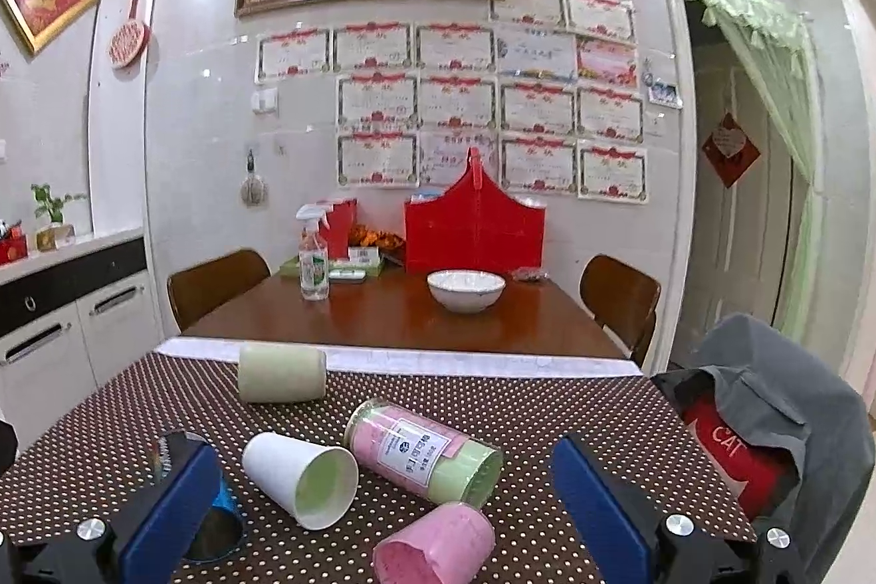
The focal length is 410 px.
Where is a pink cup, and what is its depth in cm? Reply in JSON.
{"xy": [434, 559], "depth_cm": 22.6}
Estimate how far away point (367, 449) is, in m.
0.358
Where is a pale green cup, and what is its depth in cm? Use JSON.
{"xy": [281, 373], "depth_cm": 48.5}
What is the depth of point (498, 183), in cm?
128.3
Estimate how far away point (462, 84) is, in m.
1.180
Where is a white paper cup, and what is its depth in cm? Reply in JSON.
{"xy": [301, 478], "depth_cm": 28.9}
